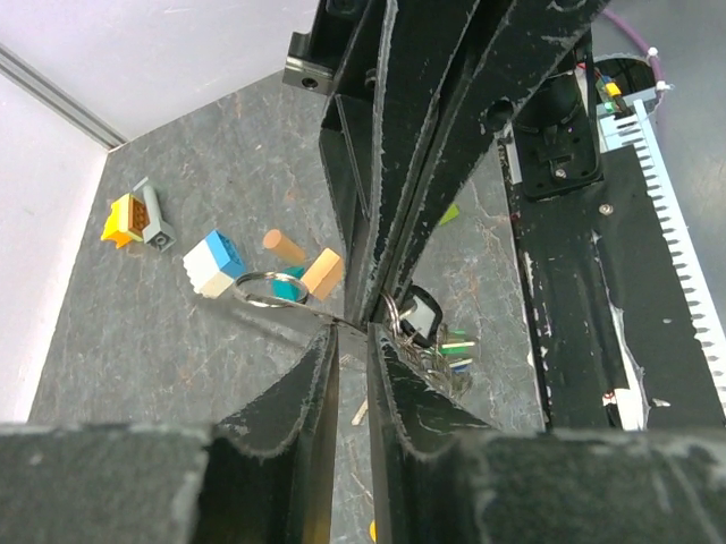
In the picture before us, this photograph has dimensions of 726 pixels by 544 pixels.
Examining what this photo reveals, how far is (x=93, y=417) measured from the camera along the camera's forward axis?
627 millimetres

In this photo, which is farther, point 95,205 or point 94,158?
point 94,158

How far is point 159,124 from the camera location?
0.922m

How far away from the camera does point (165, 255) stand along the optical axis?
70.2cm

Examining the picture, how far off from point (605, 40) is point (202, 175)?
0.556 m

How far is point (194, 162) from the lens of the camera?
768 millimetres

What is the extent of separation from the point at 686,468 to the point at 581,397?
38.7 cm

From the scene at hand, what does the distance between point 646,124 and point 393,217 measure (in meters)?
0.413

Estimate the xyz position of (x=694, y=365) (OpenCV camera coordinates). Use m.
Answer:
(0.239, 0.067, 0.353)

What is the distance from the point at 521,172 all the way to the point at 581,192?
0.060 m

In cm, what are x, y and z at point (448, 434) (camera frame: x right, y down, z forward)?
(1.3, 2.4, 7.2)

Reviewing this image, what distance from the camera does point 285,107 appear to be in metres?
0.719

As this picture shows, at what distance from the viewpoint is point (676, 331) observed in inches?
14.45

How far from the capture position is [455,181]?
0.141m

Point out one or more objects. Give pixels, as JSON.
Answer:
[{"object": "thin grey metal keyring", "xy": [287, 303]}]

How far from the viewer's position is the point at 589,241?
0.427 m

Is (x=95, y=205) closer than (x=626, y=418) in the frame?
No

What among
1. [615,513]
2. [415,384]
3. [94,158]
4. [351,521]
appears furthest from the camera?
[94,158]
